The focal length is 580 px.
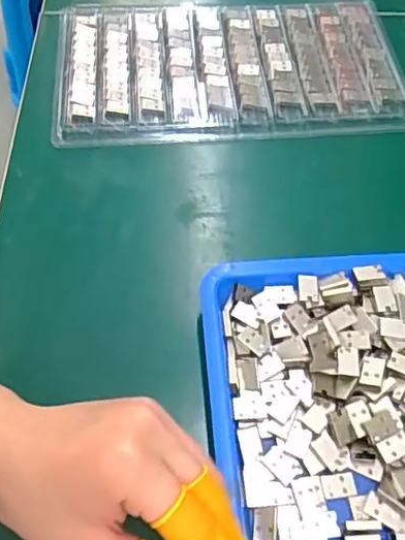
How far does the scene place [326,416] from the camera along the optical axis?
332 mm

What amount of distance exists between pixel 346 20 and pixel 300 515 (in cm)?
41.9

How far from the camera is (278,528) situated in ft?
1.02

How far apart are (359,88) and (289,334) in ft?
0.79

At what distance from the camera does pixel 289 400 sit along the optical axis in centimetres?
34.0

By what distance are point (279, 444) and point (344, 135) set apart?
25.5 centimetres

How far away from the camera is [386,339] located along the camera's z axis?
351 millimetres

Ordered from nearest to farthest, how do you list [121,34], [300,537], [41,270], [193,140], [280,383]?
[300,537], [280,383], [41,270], [193,140], [121,34]

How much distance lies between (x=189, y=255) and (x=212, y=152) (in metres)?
0.10

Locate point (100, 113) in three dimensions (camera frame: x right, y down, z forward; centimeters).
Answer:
(-8.3, -12.9, 46.1)

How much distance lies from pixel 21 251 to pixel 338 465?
243 millimetres

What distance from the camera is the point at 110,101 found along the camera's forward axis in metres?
0.47

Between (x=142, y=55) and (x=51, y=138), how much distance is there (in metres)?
0.12

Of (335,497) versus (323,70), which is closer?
(335,497)

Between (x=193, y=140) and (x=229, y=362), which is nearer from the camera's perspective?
(x=229, y=362)

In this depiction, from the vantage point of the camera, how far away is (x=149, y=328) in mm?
385

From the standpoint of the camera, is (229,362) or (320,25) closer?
(229,362)

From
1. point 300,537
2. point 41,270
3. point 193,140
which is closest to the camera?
point 300,537

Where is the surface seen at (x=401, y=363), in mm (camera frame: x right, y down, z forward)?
(113, 53, 340)

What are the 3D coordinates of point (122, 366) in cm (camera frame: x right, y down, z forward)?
(-5.1, 6.0, 37.1)

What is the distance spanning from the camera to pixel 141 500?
0.23 m

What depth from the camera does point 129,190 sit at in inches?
16.81

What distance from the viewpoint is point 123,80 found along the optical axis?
1.579 feet
